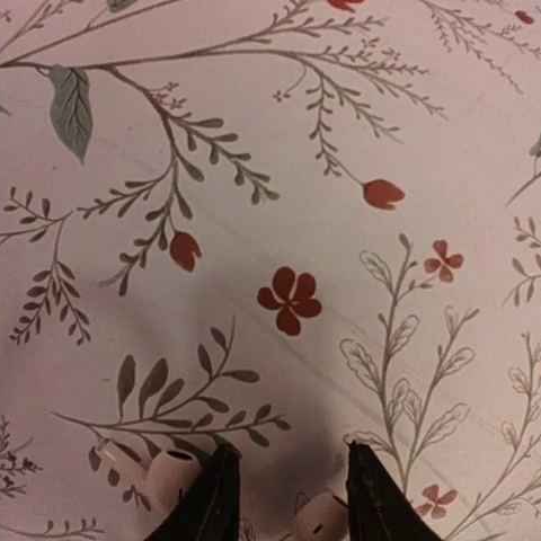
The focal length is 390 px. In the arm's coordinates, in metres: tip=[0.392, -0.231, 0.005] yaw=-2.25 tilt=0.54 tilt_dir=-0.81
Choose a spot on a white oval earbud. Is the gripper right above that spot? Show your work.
White oval earbud: at (322, 519)
Spot straight below the gripper: (293, 454)
Offset right in the image: about 0.009 m
Offset up in the image: about -0.022 m
Image right, in the arm's axes = (cos(yaw), sin(yaw)) = (cos(-2.25), sin(-2.25)) = (-0.628, -0.778)
Image up, in the arm's axes = (-sin(yaw), cos(yaw)) = (0.778, -0.628)
Move = offset right * image right + offset up * image up = 0.009 * (-0.628, -0.778) + (-0.022) * (0.778, -0.628) = (-0.023, 0.007) m
Target = tip + move = (0.392, -0.231) + (-0.023, 0.007) = (0.369, -0.224) m
Length of the move = sqrt((-0.023)^2 + 0.007^2) = 0.024 m
Lined up (within 0.02 m)? 0.024 >= 0.02, so no
